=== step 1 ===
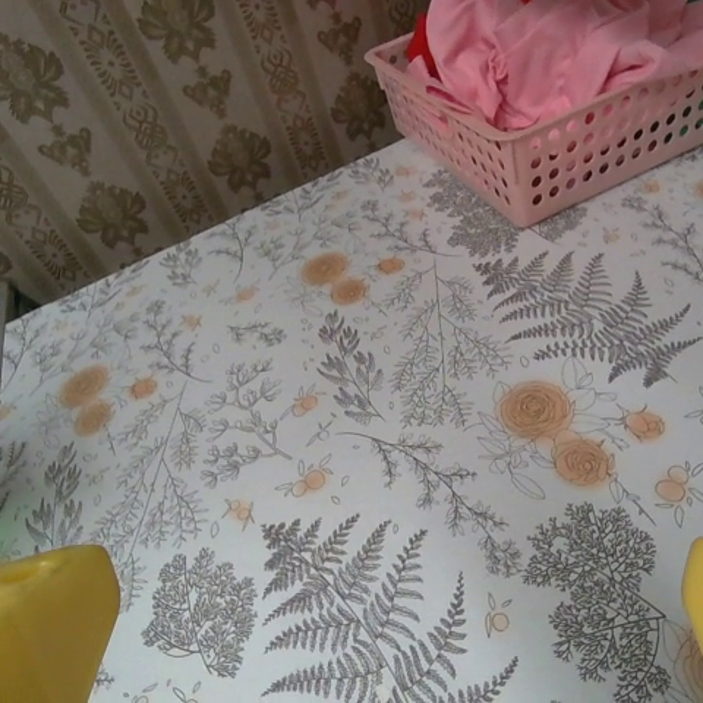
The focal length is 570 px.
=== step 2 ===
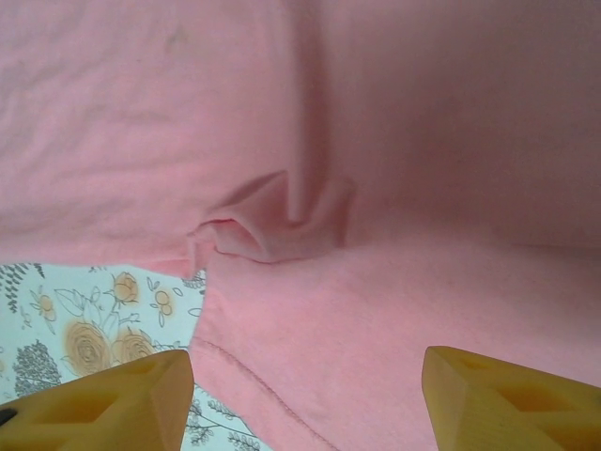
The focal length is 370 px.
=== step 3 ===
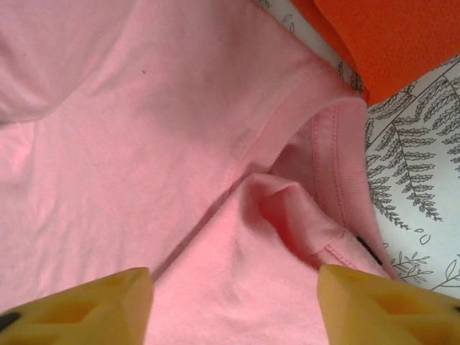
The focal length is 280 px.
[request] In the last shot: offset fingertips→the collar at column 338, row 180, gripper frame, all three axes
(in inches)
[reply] 1.9 to the right / 0.5 up / 1.9 forward
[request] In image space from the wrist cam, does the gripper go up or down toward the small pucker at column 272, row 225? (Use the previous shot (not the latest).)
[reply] up
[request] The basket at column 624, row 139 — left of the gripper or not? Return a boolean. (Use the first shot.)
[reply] false
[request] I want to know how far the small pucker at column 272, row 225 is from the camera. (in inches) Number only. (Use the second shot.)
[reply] 5.7
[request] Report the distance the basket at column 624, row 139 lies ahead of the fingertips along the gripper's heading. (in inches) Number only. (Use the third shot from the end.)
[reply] 14.5
